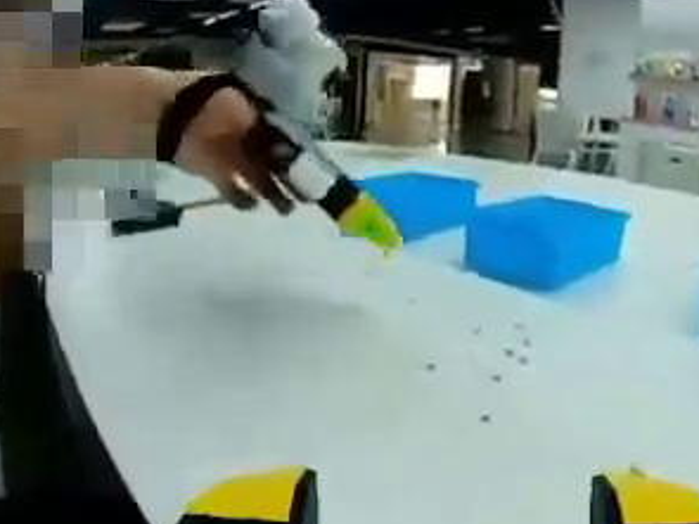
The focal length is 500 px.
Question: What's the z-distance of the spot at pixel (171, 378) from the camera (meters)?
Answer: Roughly 0.299 m.

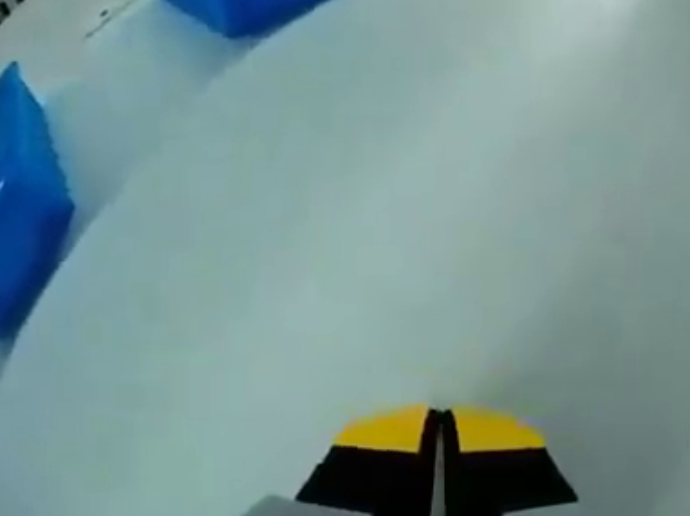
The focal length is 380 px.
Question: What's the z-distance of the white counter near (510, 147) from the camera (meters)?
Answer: Roughly 0.160 m.

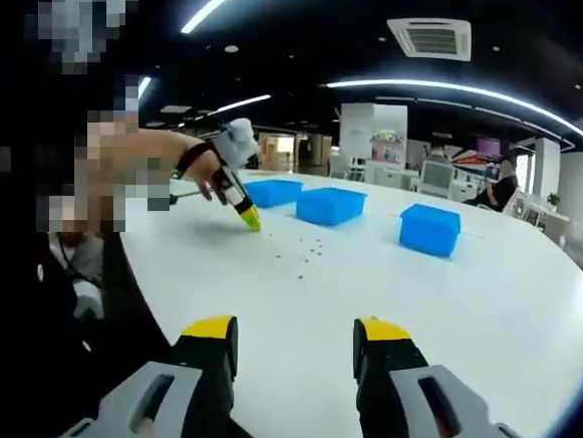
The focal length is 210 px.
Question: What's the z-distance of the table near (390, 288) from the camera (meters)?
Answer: Roughly 0.232 m.

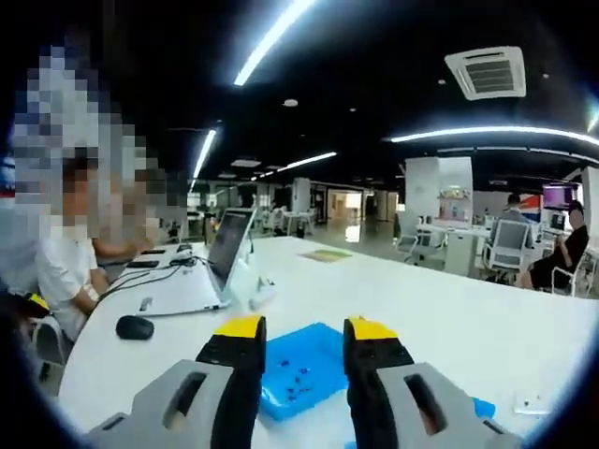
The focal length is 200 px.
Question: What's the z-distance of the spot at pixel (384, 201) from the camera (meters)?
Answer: Roughly 4.591 m.

